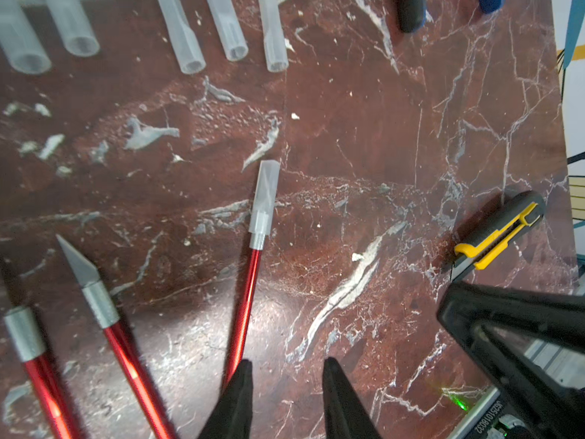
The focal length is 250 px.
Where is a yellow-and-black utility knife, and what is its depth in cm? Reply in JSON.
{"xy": [518, 217], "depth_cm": 24.2}
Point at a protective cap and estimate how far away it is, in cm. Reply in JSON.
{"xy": [264, 201], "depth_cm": 15.4}
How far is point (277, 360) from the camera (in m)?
0.162
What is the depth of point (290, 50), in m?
0.157
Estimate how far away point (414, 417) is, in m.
0.220
